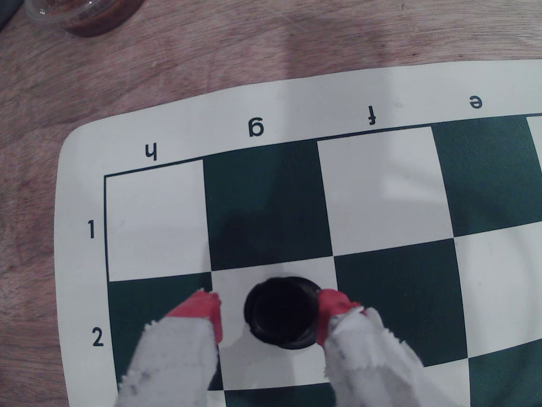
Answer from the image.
Please tell me the depth of the spot at 72,86 as seen from the camera.
Answer: About 16.8 centimetres.
What's the camera's distance to the spot at 257,52?
Answer: About 15.6 centimetres.
Guess how far the spot at 462,26 is from the lens.
Answer: About 14.5 centimetres.
